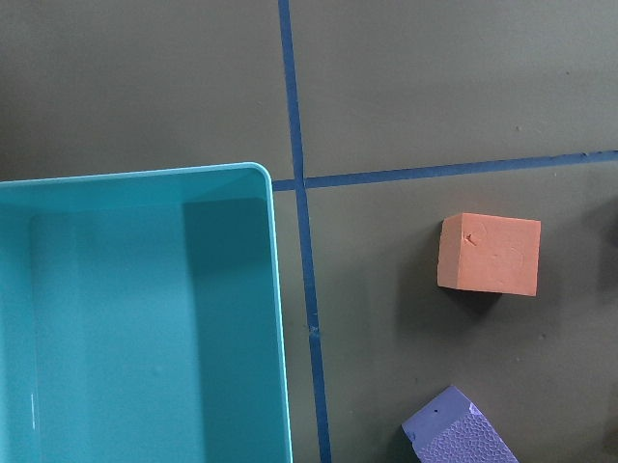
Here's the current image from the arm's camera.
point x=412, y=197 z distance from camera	41.4 centimetres.
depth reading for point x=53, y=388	40.2 centimetres.
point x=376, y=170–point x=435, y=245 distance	8.8 centimetres.
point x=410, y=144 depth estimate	41.6 centimetres.
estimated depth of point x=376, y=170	41.5 centimetres.
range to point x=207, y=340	40.5 centimetres.
